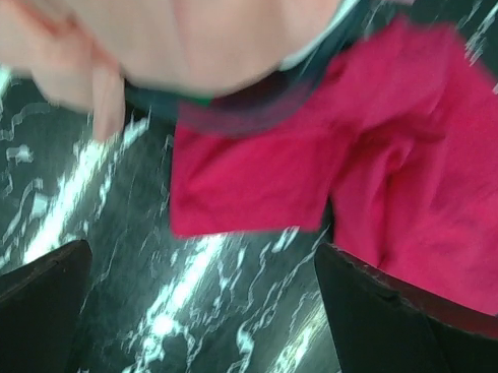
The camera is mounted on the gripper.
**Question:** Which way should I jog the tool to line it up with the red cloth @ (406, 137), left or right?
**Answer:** Right

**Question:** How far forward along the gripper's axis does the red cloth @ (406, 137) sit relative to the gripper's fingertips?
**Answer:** Approximately 172mm

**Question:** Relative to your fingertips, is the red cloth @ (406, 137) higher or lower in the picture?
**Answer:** Higher

